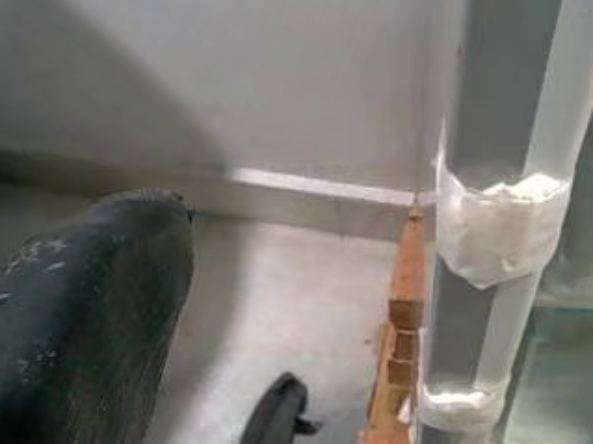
Input: Distance of the small dark curved scrap at pixel (272,428) from the lens? Tell me briefly.
Output: 82.5 cm, roughly.
Input: Distance of the grey floor at pixel (214,337) from the lens? Tell me briefly.
Output: 89.9 cm, roughly.
Input: Distance of the point at (493,394) from the lens? Tell me briefly.
Output: 28.1 cm, roughly.
Input: Distance of the point at (508,264) from the lens? Tell me briefly.
Output: 20.0 cm, roughly.
Input: Distance of the point at (60,32) from the lens? Tell me briefly.
Output: 81.8 cm, roughly.
